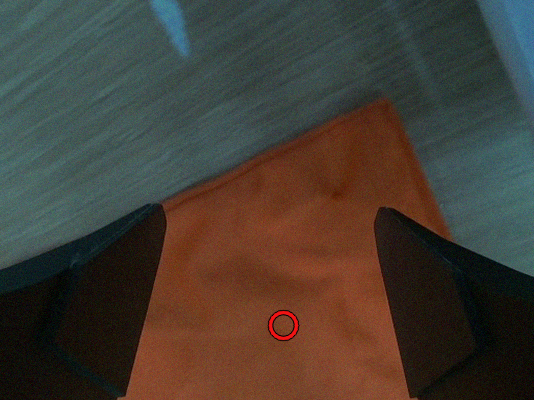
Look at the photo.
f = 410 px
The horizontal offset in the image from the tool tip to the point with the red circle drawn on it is 0.8 centimetres to the right.
